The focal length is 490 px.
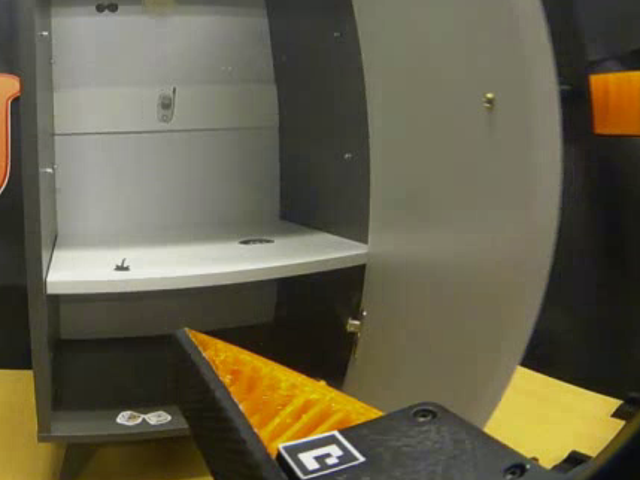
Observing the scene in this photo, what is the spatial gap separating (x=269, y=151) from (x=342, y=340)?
35.7 centimetres

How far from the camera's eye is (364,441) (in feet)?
0.328

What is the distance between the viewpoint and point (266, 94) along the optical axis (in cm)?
72.2

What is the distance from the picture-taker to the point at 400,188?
0.484 m

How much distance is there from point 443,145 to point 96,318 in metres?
0.525

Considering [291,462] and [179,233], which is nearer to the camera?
[291,462]

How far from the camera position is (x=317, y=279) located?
64.5cm

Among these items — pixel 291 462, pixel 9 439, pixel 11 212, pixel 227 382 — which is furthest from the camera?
pixel 11 212

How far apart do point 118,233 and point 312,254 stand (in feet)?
1.029

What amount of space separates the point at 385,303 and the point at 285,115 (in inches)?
14.42

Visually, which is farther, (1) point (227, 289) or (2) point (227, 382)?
(1) point (227, 289)

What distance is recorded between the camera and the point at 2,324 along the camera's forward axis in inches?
27.71

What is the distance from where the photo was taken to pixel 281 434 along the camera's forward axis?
109 millimetres

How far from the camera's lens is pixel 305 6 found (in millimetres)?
581

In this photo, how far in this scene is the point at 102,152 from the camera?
24.28 inches

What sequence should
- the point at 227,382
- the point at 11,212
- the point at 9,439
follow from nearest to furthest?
the point at 227,382
the point at 9,439
the point at 11,212

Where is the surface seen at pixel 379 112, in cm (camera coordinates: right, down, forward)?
(6.9, -14.2, 49.2)

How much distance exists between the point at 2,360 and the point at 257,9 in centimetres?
83.8

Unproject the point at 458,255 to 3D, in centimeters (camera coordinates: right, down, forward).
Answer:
(12.9, 2.2, 42.5)

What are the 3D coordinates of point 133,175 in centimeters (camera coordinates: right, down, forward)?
(-27.1, -10.6, 64.9)

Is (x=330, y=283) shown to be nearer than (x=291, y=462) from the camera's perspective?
No

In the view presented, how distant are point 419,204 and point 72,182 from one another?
0.475m

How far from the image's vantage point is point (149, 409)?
1.615 ft
